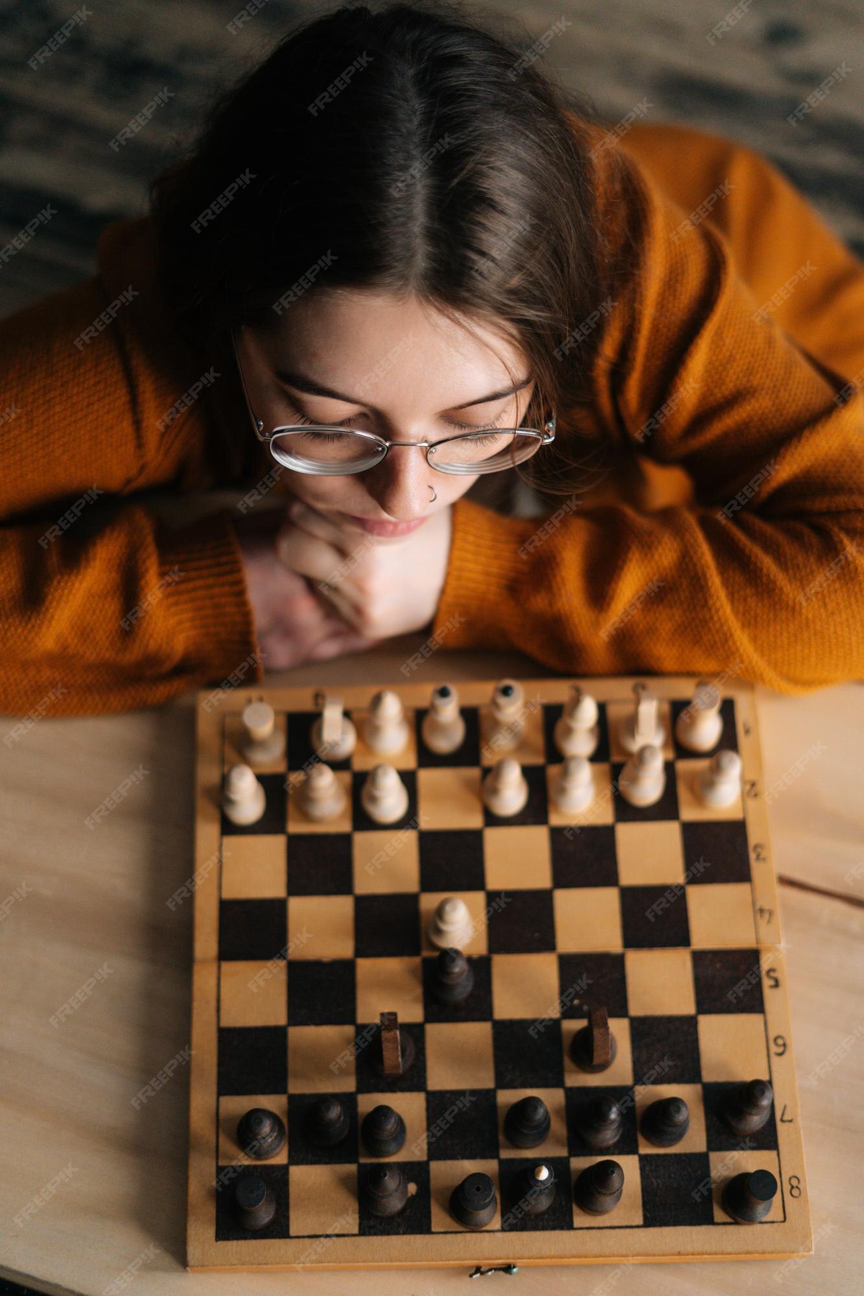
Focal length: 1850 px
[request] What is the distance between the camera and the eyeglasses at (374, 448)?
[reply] 32.9 inches
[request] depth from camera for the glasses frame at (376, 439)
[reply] 32.6 inches
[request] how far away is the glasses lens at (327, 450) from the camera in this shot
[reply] 33.4 inches
